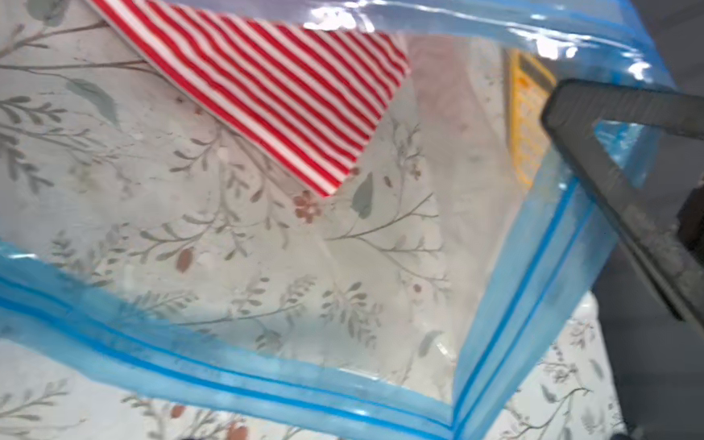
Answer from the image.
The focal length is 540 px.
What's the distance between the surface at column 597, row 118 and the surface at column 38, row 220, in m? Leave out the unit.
0.209
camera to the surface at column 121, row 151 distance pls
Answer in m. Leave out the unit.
0.251
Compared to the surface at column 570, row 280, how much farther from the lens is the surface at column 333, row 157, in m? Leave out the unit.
0.128
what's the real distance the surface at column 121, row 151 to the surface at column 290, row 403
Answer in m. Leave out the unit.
0.142
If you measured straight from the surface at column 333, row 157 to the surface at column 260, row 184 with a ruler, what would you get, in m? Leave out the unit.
0.042
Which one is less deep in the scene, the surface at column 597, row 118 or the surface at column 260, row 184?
surface at column 597, row 118
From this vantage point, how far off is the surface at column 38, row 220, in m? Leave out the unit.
0.226
